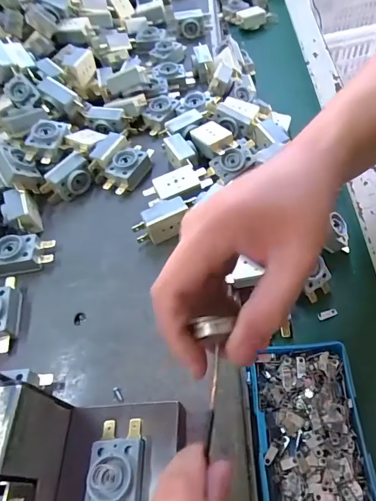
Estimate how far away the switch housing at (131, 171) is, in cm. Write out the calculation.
Edge pixels: (152, 150), (114, 192)
Real size: about 5.5 cm
Apparent size = sqrt((152 - 114)^2 + (192 - 150)^2) = 57 px
Focal length: about 380 px
Distance from the camera = focal length * real size / apparent size = 380 * 5.5 / 57 = 36.7 cm
